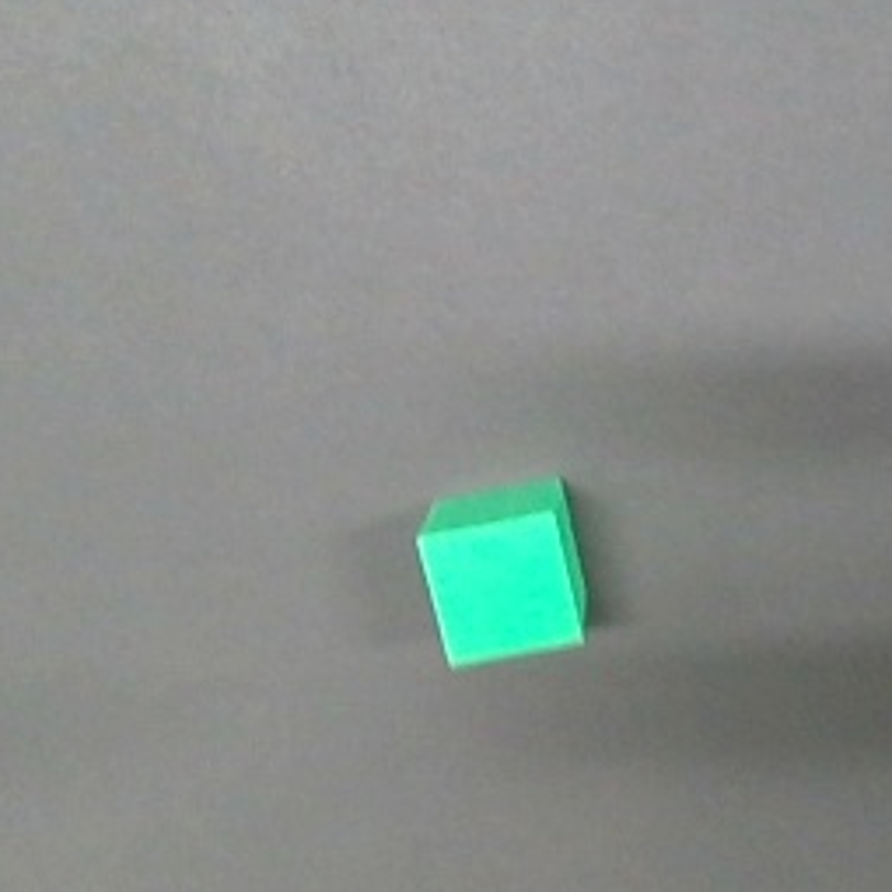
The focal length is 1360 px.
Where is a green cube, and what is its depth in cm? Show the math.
Position in the image: (505, 575)
Endpoints: (430, 587), (577, 559)
Span in the image = √((577 - 430)² + (587 - 559)²) = 150 px
Real span ≈ 3.8 cm
Distance from the camera = focal length · real span / span in the image = 1360 · 3.8 / 150 = 34.5 cm
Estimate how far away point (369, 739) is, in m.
0.391
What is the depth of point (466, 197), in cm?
34.6
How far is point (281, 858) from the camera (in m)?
0.402
